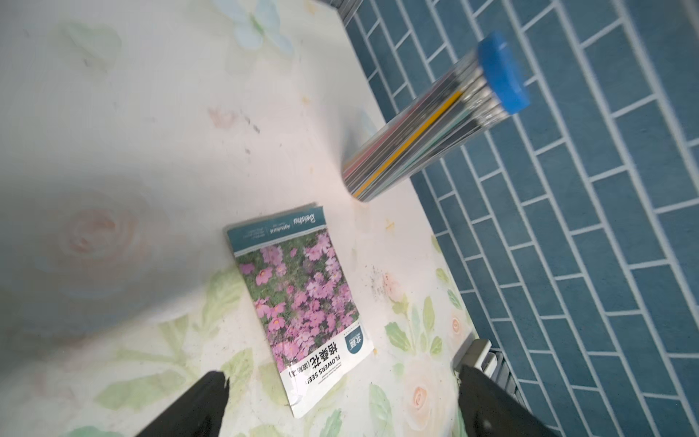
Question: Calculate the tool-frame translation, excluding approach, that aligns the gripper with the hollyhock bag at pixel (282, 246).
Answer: 60 mm to the left, 35 mm down.

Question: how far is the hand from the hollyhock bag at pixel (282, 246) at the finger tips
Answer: 170 mm.

